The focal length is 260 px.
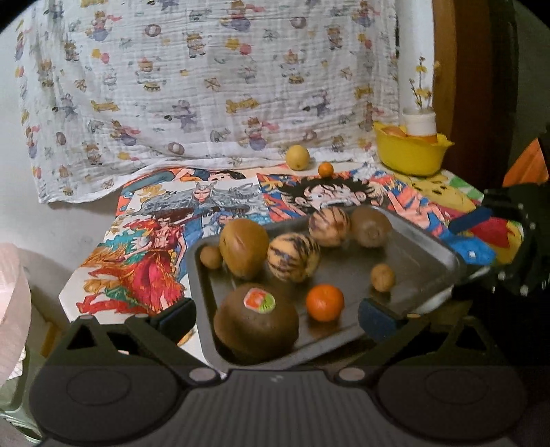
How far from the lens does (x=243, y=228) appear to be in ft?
0.881

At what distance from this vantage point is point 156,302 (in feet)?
0.792

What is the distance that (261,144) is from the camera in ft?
1.818

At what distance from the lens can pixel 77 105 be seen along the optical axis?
381mm

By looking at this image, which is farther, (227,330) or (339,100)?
(339,100)

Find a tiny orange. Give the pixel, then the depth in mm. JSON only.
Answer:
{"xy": [326, 170], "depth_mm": 506}

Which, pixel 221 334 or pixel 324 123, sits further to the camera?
pixel 324 123

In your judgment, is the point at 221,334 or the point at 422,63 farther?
the point at 422,63

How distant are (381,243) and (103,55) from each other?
0.648 m

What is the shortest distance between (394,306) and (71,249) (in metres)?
0.809

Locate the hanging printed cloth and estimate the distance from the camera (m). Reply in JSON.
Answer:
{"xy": [206, 79], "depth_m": 0.439}

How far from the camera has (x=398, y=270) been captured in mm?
273

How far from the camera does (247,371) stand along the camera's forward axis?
61 mm

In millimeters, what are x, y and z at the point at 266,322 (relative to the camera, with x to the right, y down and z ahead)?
(-7, 57, 168)

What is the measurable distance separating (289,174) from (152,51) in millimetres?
417

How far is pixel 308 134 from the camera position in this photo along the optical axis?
0.571 meters

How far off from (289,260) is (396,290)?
0.122 metres

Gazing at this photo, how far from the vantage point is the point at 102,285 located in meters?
0.216

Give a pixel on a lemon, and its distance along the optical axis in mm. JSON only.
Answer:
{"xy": [298, 156], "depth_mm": 540}

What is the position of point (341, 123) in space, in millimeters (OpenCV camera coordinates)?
(163, -286, 577)
